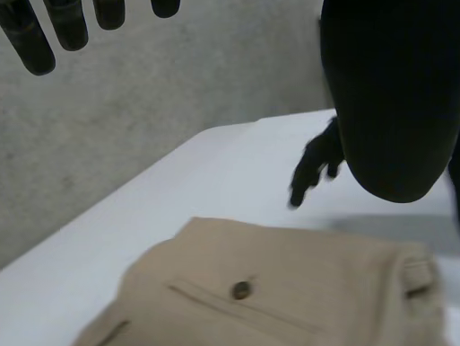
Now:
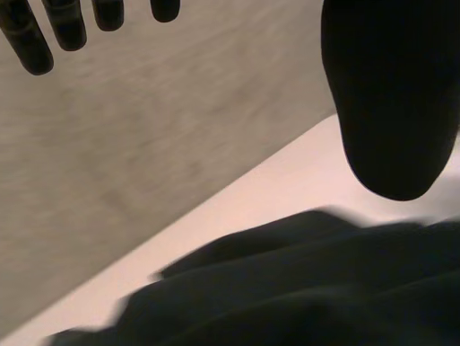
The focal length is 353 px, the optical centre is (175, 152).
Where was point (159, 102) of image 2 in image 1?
[27, 111]
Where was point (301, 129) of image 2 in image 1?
[176, 143]
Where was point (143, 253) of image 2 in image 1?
[5, 279]
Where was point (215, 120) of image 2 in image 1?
[90, 133]
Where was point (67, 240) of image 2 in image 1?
out of view
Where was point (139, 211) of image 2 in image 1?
[1, 231]
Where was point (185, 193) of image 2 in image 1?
[56, 209]
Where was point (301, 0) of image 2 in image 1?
[177, 21]
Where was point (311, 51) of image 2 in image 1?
[185, 70]
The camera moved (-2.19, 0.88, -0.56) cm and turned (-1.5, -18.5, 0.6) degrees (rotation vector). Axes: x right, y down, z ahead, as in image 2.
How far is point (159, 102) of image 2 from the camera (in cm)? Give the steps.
Match in image 1: (27, 111)
Lens distortion: small
With the camera's turn undone = (27, 111) rotated by (1.5, 18.5, -0.6) degrees = (148, 106)
Shift in x = 148 - 159 = -11 px
Pixels from centre = 148 - 175 = -27 px
Depth = (focal length * move right - pixels from centre * move ahead) / shift = (353 * (-2.19) - (-27) * (-0.56)) / (-11) = (-773.07 - 15.12) / (-11) = -788.19 / (-11) = 71.7 cm
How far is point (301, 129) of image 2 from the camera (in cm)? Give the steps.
Match in image 1: (176, 143)
Lens distortion: small
With the camera's turn undone = (176, 143) rotated by (1.5, 18.5, -0.6) degrees = (294, 132)
Shift in x = 294 - 301 = -7 px, too small to triangulate
Estimated depth ~ 87.9 cm
